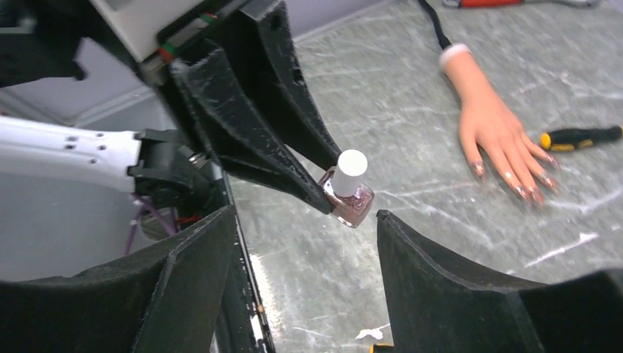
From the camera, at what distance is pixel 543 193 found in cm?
42.7

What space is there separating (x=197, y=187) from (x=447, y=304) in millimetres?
439

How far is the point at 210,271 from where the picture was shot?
11.5 cm

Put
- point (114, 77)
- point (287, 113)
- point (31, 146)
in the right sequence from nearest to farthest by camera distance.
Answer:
point (287, 113) < point (31, 146) < point (114, 77)

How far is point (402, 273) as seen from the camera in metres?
0.099

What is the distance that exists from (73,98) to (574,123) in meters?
0.863

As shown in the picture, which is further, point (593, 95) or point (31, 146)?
point (593, 95)

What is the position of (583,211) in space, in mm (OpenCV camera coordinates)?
(346, 47, 409)

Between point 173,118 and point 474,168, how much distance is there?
1.321 feet

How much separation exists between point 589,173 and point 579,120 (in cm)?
8.5

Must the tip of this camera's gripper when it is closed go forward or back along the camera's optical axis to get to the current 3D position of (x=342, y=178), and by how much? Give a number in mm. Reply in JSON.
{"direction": "forward", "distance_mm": 22}

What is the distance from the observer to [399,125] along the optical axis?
0.509 meters

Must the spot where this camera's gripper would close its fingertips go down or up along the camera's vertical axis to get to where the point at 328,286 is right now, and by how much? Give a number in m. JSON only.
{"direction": "down", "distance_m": 0.131}

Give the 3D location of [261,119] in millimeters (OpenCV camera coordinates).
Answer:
(-30, -29, 169)

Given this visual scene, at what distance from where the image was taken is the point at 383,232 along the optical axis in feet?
0.420

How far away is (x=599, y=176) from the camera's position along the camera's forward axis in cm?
42.3

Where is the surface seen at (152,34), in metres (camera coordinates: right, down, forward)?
(-0.071, -0.060, 0.135)

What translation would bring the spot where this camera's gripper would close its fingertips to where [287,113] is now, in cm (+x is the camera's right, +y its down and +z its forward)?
(-1.2, -5.5, 4.2)

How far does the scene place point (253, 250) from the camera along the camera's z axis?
0.466 m

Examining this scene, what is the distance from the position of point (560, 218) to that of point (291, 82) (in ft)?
1.379

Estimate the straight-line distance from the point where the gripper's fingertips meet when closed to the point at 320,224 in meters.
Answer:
0.320

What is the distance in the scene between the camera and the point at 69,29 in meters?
0.189

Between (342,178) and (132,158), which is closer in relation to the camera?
(342,178)

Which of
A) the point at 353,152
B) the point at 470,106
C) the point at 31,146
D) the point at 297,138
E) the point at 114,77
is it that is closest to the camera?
the point at 353,152

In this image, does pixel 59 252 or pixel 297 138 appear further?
pixel 59 252

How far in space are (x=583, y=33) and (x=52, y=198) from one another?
95.5 centimetres

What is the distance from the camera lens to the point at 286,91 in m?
0.176
